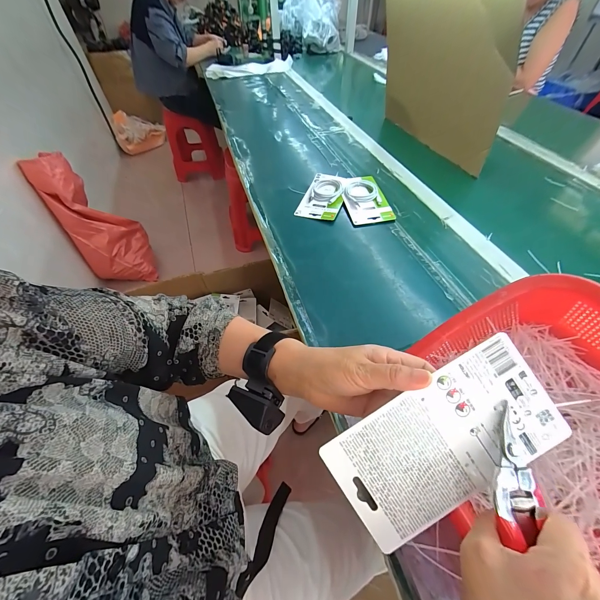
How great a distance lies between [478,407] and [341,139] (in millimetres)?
939

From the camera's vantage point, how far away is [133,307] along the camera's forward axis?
29.1 cm

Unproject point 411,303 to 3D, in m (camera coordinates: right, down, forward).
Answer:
(0.198, 0.006, 0.478)

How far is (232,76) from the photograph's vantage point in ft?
4.56

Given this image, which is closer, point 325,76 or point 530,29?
point 530,29

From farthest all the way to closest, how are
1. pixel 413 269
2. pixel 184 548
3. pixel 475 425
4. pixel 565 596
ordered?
pixel 413 269
pixel 184 548
pixel 475 425
pixel 565 596

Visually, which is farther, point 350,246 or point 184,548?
point 350,246

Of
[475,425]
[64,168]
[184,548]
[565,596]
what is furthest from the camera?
[64,168]

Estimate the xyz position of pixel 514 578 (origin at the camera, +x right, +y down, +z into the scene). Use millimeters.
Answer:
(129, 167, 161)

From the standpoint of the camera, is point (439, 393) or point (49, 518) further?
point (439, 393)

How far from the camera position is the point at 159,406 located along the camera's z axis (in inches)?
12.08

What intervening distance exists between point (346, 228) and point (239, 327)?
387mm

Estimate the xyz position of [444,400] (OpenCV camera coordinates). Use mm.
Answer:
(118, 83, 220)

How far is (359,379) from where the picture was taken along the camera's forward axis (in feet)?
0.76

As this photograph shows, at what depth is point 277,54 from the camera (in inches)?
59.16

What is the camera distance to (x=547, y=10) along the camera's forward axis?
3.839ft

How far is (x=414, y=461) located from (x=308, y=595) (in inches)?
14.61

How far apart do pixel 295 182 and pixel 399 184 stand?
0.28 meters

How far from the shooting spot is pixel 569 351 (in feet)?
0.98

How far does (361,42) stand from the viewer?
1845mm

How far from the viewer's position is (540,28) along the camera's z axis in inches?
47.31

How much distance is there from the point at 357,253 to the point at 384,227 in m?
0.12

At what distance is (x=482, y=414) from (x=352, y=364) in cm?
11.0
